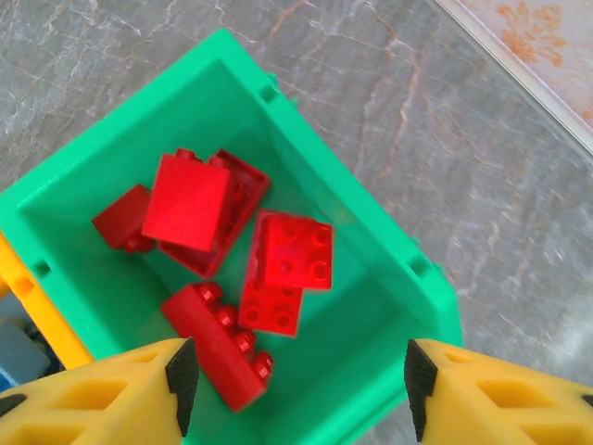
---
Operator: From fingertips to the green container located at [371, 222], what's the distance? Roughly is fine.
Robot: 6 centimetres
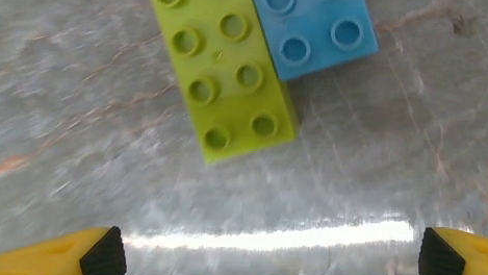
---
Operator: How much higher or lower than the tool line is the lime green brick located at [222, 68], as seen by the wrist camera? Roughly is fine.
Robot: 2 centimetres up
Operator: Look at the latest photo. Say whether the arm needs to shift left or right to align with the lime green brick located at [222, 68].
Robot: Left
